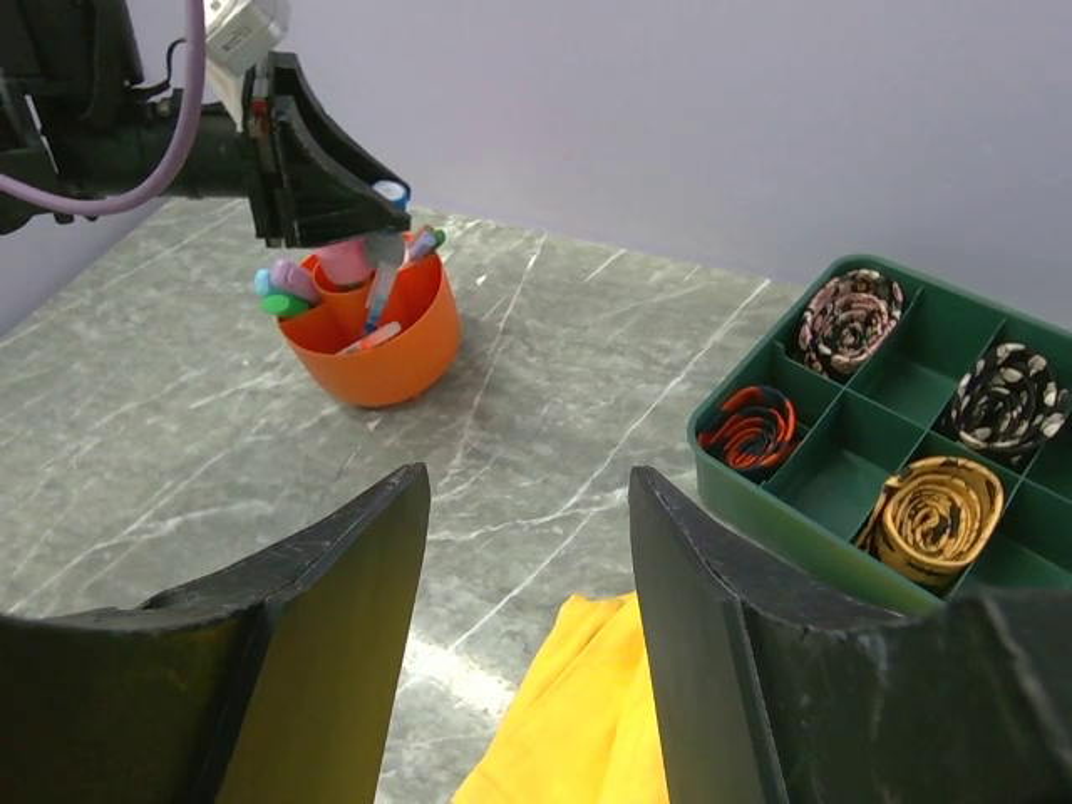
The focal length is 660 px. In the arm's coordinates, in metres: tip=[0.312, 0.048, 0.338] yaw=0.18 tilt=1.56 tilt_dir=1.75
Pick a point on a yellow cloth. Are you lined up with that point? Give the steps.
Yellow cloth: at (575, 741)
Going straight down, the gripper lands at: (615, 750)
Error right in the picture ~ -0.025 m
Error up in the picture ~ 0.010 m
Picture right, in the arm's axes = (cos(yaw), sin(yaw)) = (cos(0.18), sin(0.18)) = (0.984, 0.179)
Picture up, in the arm's axes = (-sin(yaw), cos(yaw)) = (-0.179, 0.984)
Move = error right * picture right + error up * picture up = -0.025 * (0.984, 0.179) + 0.010 * (-0.179, 0.984) = (-0.026, 0.005) m
New position = tip + move = (0.312, 0.048) + (-0.026, 0.005) = (0.286, 0.053) m
Distance to move = sqrt((-0.026)**2 + 0.005**2) = 0.026 m
Lined up (within 0.02 m)? 0.026 >= 0.02, so no
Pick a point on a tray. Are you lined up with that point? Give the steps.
Tray: at (868, 426)
Going straight down, the gripper lands at: (615, 750)
Error right in the picture ~ 0.193 m
Error up in the picture ~ 0.203 m
Picture right, in the arm's axes = (cos(yaw), sin(yaw)) = (cos(0.18), sin(0.18)) = (0.984, 0.179)
Picture up, in the arm's axes = (-sin(yaw), cos(yaw)) = (-0.179, 0.984)
Move = error right * picture right + error up * picture up = 0.193 * (0.984, 0.179) + 0.203 * (-0.179, 0.984) = (0.154, 0.234) m
New position = tip + move = (0.312, 0.048) + (0.154, 0.234) = (0.466, 0.282) m
Distance to move = sqrt(0.154**2 + 0.234**2) = 0.280 m
Lined up (within 0.02 m)? 0.280 >= 0.02, so no
